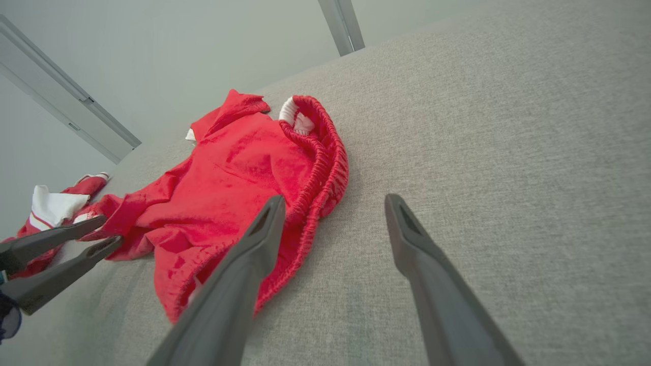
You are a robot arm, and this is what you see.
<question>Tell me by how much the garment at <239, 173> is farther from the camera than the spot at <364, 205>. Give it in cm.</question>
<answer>6 centimetres.</answer>
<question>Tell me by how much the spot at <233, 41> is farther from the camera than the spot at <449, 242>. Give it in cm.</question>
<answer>57 centimetres.</answer>
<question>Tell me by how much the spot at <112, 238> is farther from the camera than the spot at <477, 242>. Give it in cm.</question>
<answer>11 centimetres.</answer>
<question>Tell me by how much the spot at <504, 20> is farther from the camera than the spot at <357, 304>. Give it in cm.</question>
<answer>12 centimetres.</answer>
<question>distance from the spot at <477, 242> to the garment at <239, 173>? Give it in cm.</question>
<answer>19 centimetres.</answer>
